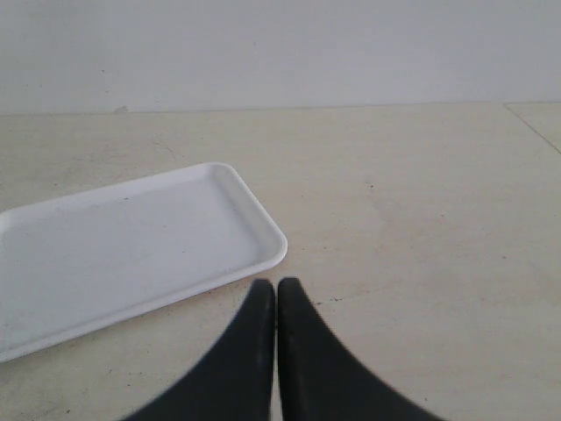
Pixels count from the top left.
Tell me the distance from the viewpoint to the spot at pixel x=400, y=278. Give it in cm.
approx. 37.0 cm
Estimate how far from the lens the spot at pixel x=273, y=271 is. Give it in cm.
approx. 37.9 cm
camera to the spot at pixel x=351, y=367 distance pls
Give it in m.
approx. 0.074 m
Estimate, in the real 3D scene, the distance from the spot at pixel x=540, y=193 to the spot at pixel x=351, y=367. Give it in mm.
approx. 480 mm
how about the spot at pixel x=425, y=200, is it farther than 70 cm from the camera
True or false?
false
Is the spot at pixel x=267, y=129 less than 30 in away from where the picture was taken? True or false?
true
